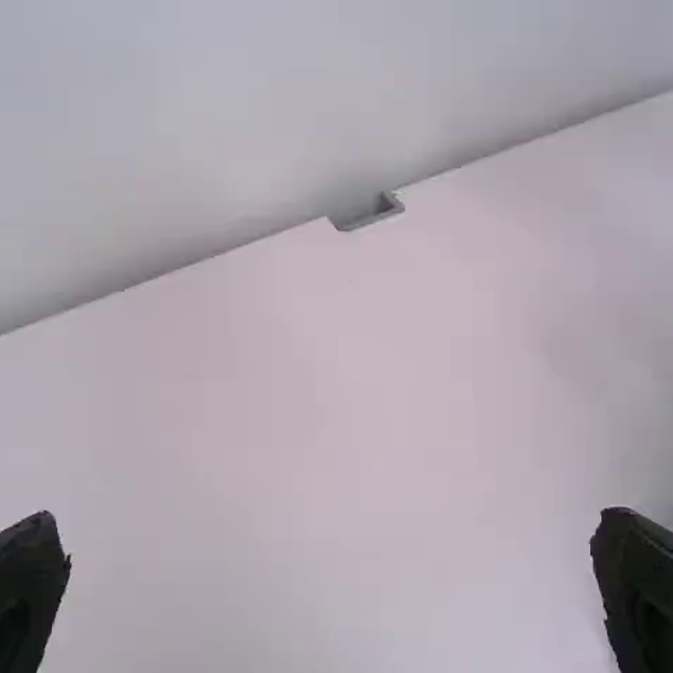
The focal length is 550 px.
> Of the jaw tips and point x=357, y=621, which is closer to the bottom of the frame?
point x=357, y=621
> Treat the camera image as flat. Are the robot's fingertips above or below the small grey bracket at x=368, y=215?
below
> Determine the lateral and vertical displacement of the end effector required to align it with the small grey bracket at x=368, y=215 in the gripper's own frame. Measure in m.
right by 0.037 / down by 0.047
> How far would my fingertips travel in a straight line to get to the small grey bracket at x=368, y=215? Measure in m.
0.446
